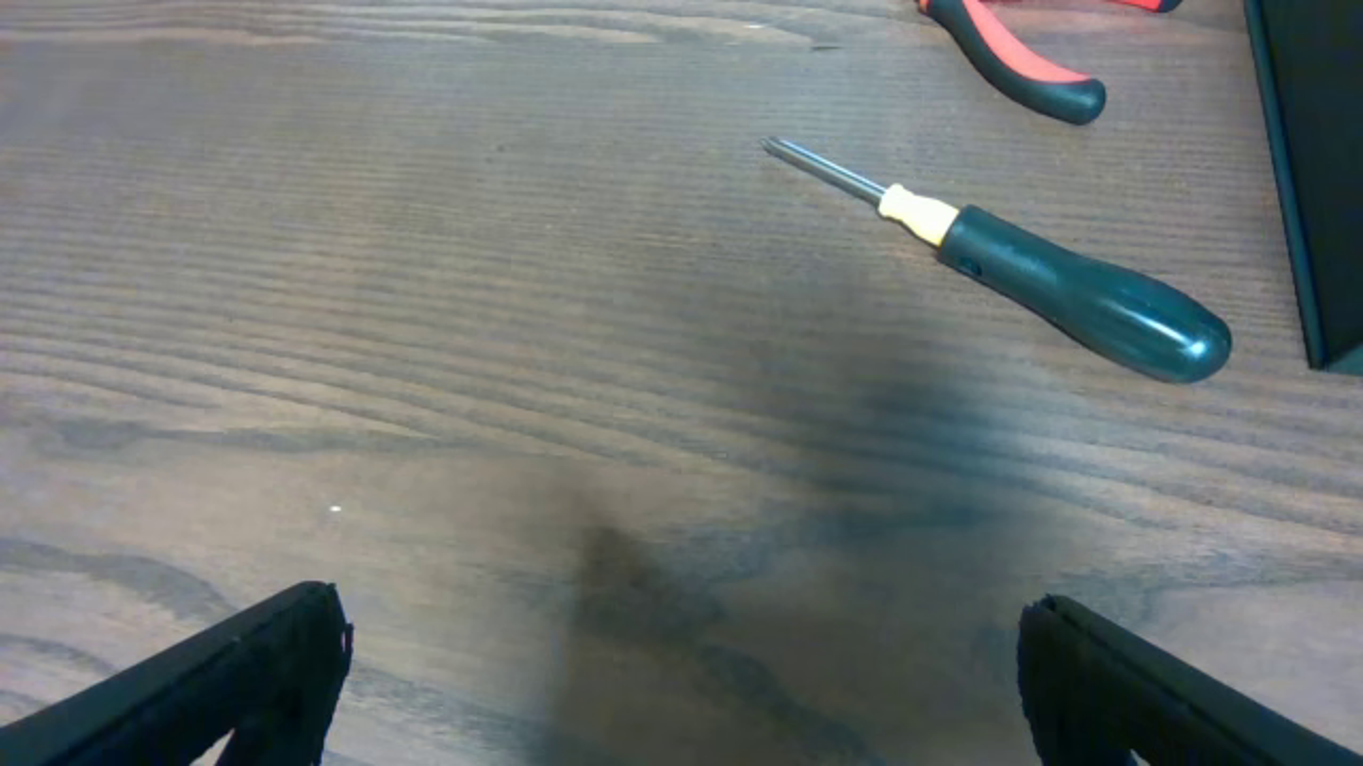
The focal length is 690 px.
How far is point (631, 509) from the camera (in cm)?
18.9
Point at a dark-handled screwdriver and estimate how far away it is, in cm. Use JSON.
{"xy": [1114, 307], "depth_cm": 18.0}
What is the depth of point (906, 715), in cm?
15.7
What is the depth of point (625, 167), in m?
0.249
